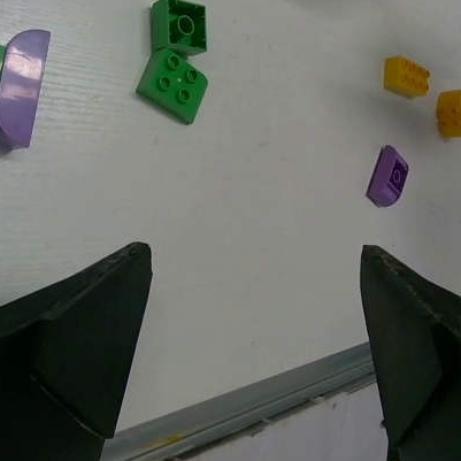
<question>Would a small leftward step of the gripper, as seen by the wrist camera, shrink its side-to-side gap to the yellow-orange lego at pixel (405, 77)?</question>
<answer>no</answer>
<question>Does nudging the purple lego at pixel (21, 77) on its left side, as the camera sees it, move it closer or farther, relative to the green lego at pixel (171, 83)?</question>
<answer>closer</answer>
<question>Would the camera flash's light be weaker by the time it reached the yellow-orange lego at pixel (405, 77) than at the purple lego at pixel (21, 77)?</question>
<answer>yes</answer>
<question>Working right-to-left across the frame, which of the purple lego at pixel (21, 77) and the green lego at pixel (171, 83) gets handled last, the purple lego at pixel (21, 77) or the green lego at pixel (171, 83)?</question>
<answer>the purple lego</answer>
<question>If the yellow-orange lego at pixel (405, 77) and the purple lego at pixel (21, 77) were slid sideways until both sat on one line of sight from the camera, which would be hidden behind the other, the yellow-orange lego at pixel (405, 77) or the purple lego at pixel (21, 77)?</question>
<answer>the yellow-orange lego</answer>
